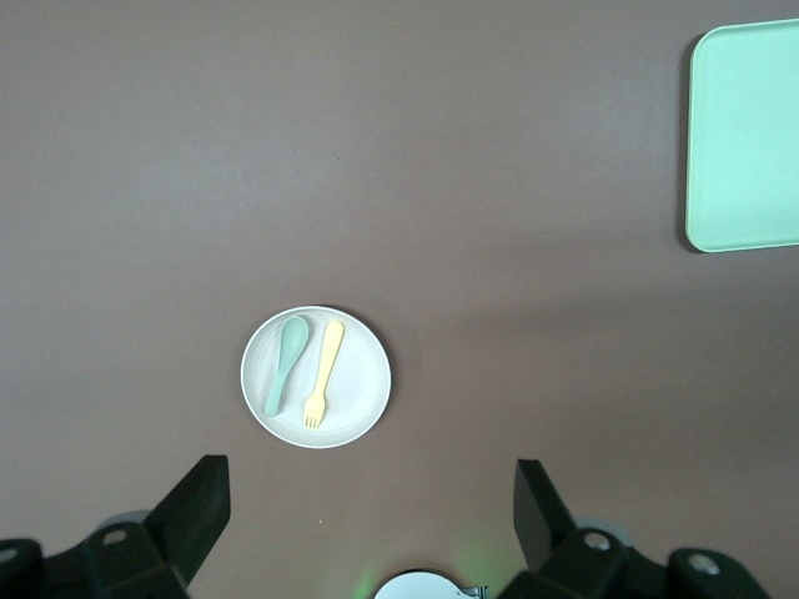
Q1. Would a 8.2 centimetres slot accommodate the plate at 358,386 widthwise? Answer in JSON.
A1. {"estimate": false}

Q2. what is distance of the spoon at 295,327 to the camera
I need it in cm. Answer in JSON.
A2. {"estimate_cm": 63.6}

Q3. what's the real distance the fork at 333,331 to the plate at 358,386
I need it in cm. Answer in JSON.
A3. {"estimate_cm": 8.4}

